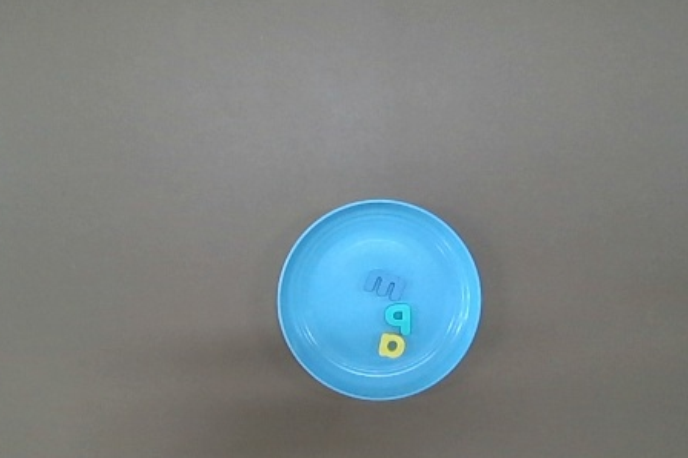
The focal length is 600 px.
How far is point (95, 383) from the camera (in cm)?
61.3
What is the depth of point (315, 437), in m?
0.61
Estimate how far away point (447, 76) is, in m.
0.58
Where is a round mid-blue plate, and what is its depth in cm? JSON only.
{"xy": [380, 286], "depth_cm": 59.3}
